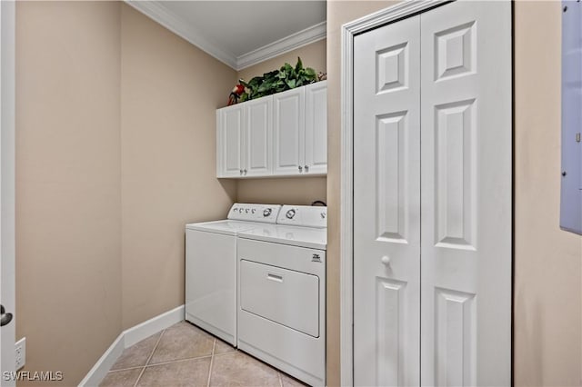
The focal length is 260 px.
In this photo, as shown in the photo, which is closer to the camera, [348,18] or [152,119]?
[348,18]

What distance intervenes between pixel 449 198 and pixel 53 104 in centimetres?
197

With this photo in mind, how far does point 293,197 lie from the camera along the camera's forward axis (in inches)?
105

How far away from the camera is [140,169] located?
6.93 ft

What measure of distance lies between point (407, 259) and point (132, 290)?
2.02m

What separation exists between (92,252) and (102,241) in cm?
11

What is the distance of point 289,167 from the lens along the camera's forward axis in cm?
235

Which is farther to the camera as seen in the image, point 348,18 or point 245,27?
point 245,27

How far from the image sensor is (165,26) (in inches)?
90.7

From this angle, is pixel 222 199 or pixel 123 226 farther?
pixel 222 199

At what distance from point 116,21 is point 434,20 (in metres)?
2.12

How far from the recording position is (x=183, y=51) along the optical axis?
248 centimetres

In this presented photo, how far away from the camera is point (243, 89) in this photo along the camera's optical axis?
2738 mm

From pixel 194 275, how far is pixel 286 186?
3.96 ft

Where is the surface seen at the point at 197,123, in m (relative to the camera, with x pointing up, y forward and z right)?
(0.71, 2.63, -0.93)

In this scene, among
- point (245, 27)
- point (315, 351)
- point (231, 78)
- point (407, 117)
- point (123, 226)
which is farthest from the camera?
point (231, 78)

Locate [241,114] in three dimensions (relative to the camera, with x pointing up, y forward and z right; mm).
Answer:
(792, 2639, -499)

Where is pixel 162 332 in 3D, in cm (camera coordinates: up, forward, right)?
(-118, 224, -110)

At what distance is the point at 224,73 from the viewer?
295 cm

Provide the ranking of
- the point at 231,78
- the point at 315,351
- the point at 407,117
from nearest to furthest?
the point at 407,117, the point at 315,351, the point at 231,78

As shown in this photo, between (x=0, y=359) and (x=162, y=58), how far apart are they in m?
2.30

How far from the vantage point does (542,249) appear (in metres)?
0.94

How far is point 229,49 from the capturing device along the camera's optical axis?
2.85 metres
